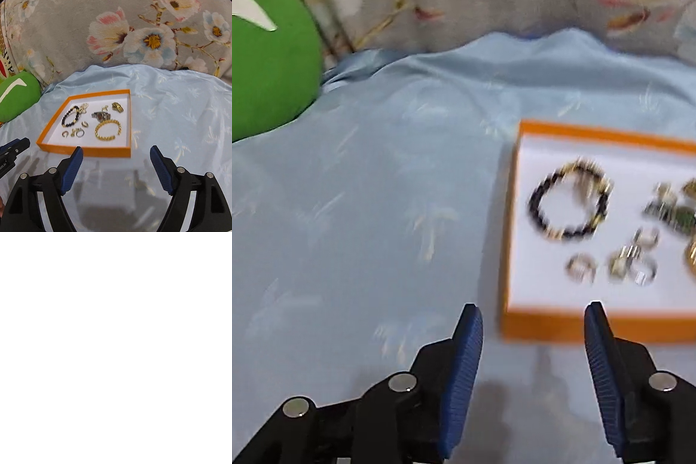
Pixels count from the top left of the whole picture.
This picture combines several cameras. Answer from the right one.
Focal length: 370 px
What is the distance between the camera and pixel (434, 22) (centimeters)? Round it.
43 cm
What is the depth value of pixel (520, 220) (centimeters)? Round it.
26 cm
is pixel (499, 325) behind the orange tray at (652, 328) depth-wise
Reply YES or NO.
YES
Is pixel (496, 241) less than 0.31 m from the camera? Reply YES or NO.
YES
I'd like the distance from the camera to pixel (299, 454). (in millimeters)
59 mm
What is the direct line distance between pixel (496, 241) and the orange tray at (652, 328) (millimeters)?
117 mm
